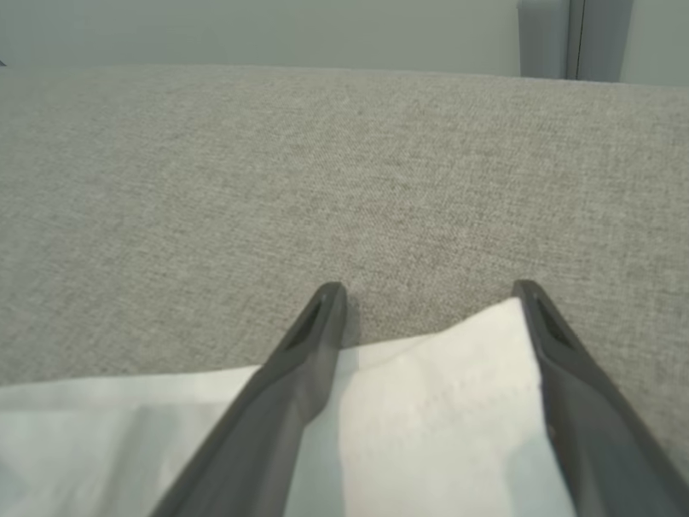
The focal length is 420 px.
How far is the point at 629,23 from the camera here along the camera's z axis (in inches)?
12.64

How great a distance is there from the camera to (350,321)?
0.321ft

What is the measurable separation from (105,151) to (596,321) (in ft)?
0.606

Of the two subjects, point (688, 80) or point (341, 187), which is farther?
point (688, 80)

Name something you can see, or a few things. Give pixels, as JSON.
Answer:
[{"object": "white sleeve", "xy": [421, 398]}]

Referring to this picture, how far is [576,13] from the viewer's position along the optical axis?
33.6cm

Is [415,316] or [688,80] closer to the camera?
[415,316]

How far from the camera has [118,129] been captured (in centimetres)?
18.8

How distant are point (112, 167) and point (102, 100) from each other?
2.56 inches

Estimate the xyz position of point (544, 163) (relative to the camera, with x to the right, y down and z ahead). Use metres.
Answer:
(0.054, -0.026, 0.106)

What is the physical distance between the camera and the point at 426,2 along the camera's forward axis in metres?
0.386

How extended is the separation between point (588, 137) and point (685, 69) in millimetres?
360

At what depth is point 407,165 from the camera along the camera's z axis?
0.121 m

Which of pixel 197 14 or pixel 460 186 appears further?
pixel 197 14

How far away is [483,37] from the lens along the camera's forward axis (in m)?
0.389

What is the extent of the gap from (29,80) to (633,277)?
325mm

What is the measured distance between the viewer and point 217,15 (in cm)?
51.2

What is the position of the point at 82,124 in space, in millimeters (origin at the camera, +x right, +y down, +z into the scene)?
(-115, -60, 202)
